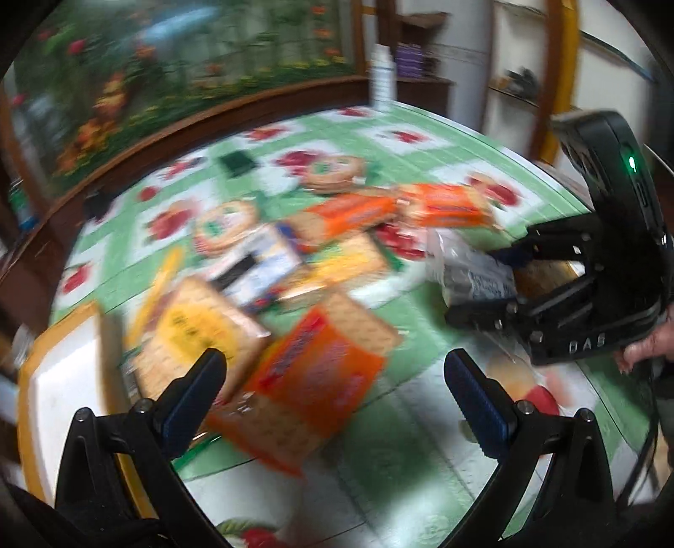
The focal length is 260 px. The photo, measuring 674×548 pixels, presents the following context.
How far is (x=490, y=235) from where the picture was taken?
233 mm

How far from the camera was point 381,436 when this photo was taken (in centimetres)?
13.3

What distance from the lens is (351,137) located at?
0.404 meters

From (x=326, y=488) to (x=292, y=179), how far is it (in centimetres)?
32.9

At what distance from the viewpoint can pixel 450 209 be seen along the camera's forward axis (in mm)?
231

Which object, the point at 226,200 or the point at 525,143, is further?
the point at 525,143

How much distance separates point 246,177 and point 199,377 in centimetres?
32.5

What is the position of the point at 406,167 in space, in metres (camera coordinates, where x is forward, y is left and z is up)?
(0.324, -0.099, 0.151)

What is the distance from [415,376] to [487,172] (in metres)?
0.330

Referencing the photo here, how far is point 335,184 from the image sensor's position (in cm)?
26.7

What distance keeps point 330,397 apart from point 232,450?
0.254 ft

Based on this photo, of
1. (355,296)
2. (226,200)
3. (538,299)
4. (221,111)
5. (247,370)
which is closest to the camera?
(538,299)

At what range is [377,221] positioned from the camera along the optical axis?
0.217 metres

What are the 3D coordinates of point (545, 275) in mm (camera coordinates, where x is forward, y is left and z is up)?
(193, -208, 3)

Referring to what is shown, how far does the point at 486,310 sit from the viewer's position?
0.130 metres

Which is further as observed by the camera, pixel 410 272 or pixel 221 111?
pixel 221 111

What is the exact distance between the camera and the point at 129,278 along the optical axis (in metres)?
0.234

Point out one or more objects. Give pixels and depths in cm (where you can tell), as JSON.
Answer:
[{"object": "yellow-label cracker pack", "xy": [194, 332], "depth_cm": 14.1}, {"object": "white bottle", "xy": [381, 76], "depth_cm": 44.0}, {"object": "clear packet", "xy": [468, 274]}, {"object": "green fruit-print table", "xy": [421, 455], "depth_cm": 12.3}, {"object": "white-lined cardboard box", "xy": [55, 379]}, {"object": "orange cracker pack", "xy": [319, 371], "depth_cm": 13.9}]
